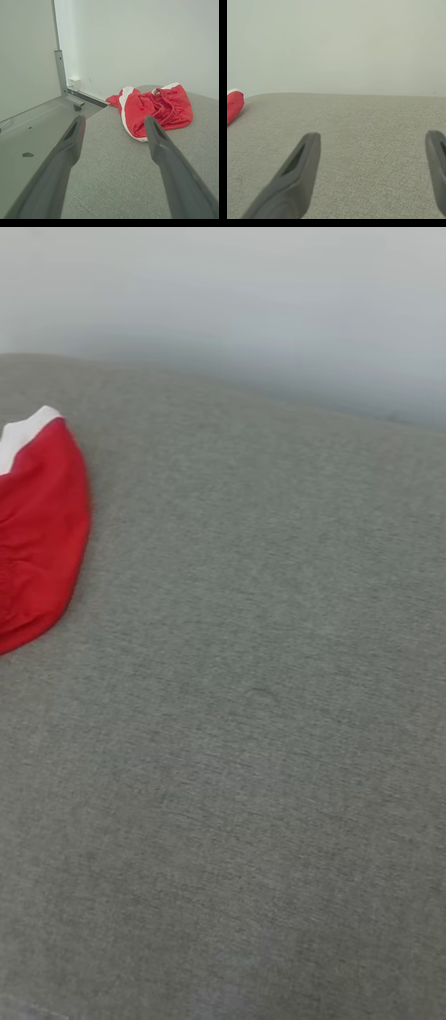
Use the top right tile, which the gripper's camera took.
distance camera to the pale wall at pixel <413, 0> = 0.50 m
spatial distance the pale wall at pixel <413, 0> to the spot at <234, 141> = 0.41 m
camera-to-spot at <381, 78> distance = 0.63 m
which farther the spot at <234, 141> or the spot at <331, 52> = the spot at <331, 52>
